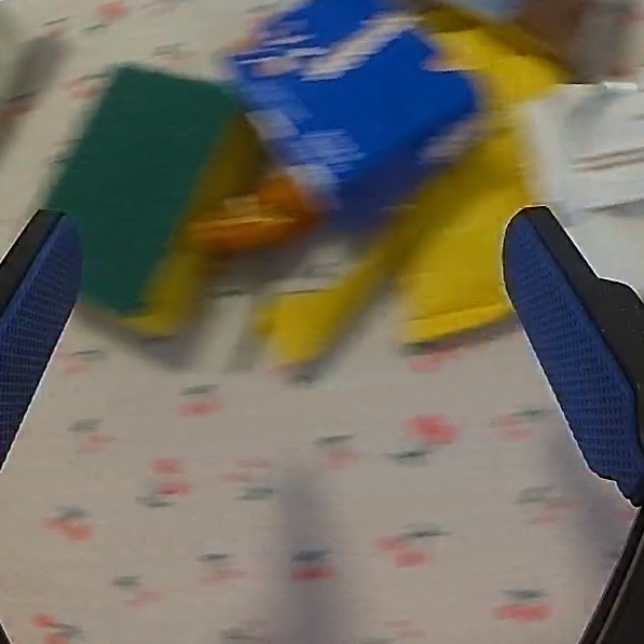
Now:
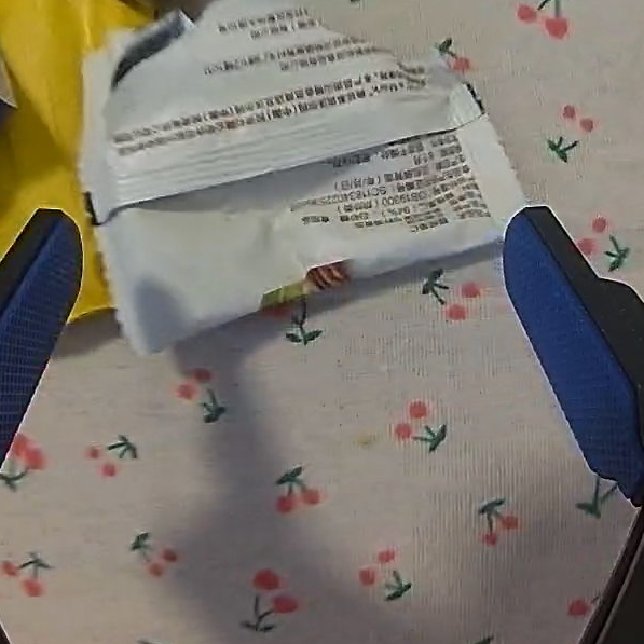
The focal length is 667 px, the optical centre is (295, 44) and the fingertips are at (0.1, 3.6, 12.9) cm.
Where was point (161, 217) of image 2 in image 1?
[612, 219]
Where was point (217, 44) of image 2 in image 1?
out of view
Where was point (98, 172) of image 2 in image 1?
[562, 185]
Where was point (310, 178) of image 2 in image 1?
out of view
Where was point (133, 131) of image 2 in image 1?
[594, 155]
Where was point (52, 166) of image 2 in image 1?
[499, 186]
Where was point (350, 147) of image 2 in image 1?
out of view
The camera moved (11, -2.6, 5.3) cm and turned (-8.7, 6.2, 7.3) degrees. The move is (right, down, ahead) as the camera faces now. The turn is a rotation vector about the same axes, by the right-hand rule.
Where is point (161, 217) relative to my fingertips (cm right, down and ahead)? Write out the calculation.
In image 1: (612, 219)
Lens distortion: too large to triangulate
Estimated depth ≈ 14.3 cm
Right of the camera ≈ -3.0 cm
Down from the camera ≈ 3.9 cm
Offset = (right, down, depth) - fingertips = (-3.0, 3.9, 14.3) - (0.1, 3.6, 12.9) = (-3.1, 0.3, 1.4) cm
Would closing now pinch that exact spot? maybe
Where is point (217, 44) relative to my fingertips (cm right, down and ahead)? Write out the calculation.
In image 1: out of view, so can't triangulate
Estimated depth ≈ 15.5 cm
Right of the camera = (x - centre x) · depth / focal length = (217 - 295) · 15.5 / 667 = -1.8 cm
Down from the camera = (y - centre y) · depth / focal length = (44 - 44) · 15.5 / 667 = 0.0 cm
Offset = (right, down, depth) - fingertips = (-1.8, 0.0, 15.5) - (0.1, 3.6, 12.9) = (-1.9, -3.6, 2.6) cm
Would closing now pinch that exact spot? no
